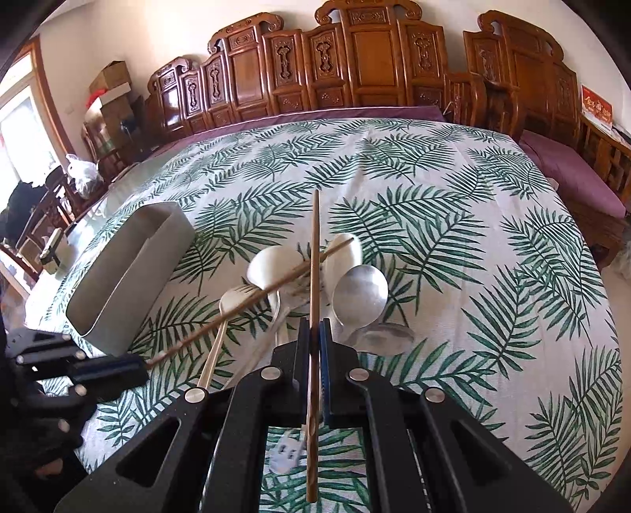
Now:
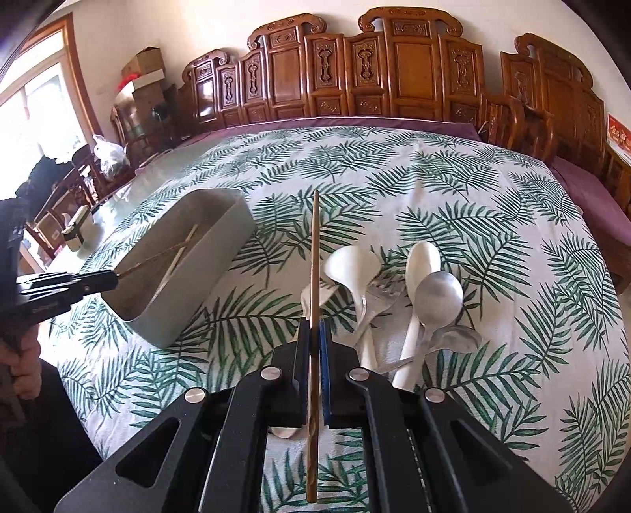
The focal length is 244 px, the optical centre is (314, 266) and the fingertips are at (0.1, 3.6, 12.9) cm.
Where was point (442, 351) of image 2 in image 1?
[365, 353]
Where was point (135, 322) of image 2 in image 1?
[89, 335]
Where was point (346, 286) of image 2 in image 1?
[262, 288]
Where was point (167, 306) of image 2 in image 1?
[115, 318]
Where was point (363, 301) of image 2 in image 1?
[278, 302]
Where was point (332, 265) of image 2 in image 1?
[251, 268]
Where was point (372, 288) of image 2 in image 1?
[286, 288]
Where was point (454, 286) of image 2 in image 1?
[376, 281]
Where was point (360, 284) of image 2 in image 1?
[275, 285]
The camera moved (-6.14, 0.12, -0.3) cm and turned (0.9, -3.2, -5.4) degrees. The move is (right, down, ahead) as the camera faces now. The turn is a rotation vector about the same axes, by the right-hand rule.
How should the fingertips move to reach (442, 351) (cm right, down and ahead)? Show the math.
In image 1: (365, 353)
Lens distortion: too large to triangulate
Depth by eye ≈ 16.5 cm
Right of the camera ≈ 10.2 cm
Down from the camera ≈ 6.8 cm
Offset = (right, down, depth) − fingertips = (10.2, 6.8, 16.5) − (0.1, 3.6, 12.9) = (10.1, 3.2, 3.6) cm
Between the fingers? no
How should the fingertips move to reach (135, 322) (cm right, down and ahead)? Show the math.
In image 1: (89, 335)
Lens distortion: too large to triangulate
Depth by eye ≈ 17.0 cm
Right of the camera ≈ -16.0 cm
Down from the camera ≈ 5.0 cm
Offset = (right, down, depth) − fingertips = (-16.0, 5.0, 17.0) − (0.1, 3.6, 12.9) = (-16.1, 1.4, 4.1) cm
Between the fingers? no
